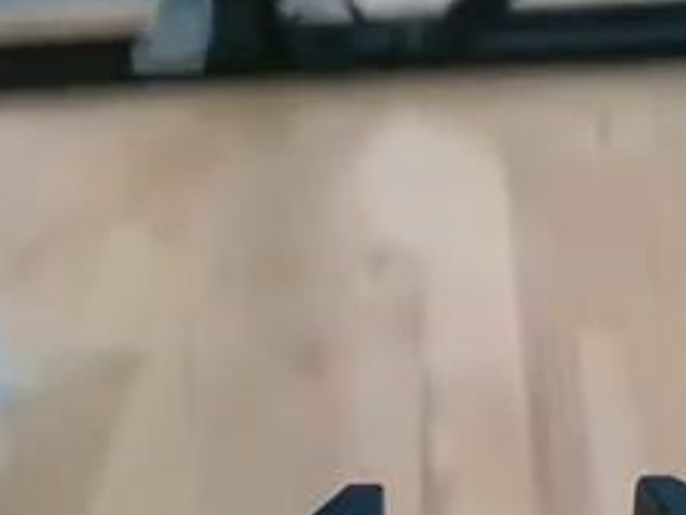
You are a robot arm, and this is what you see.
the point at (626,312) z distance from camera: 18.9 in.
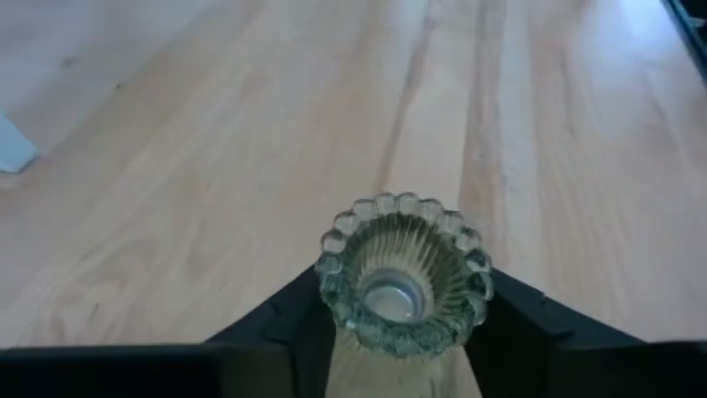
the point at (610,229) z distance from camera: 7.9 in.
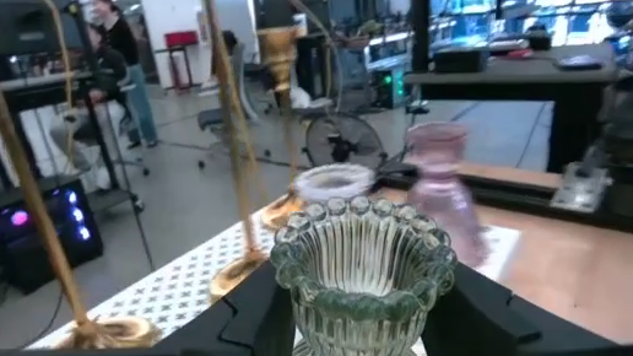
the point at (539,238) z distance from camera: 21.1 in.
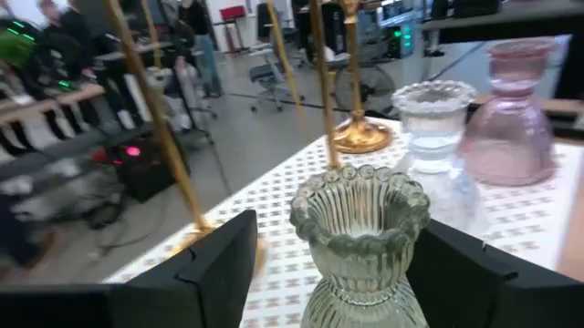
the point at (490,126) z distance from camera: 7.9 in.
